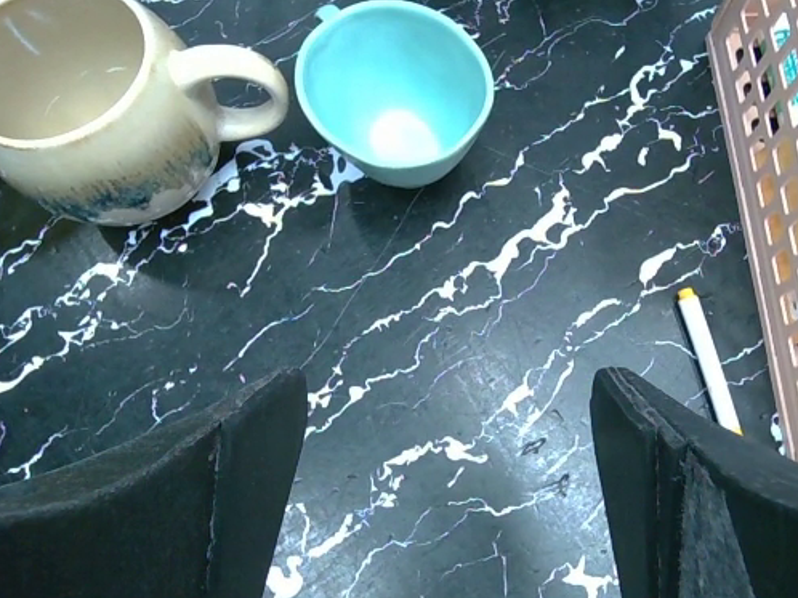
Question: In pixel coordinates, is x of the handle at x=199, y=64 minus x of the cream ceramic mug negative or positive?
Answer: positive

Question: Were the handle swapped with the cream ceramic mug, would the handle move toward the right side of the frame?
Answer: no

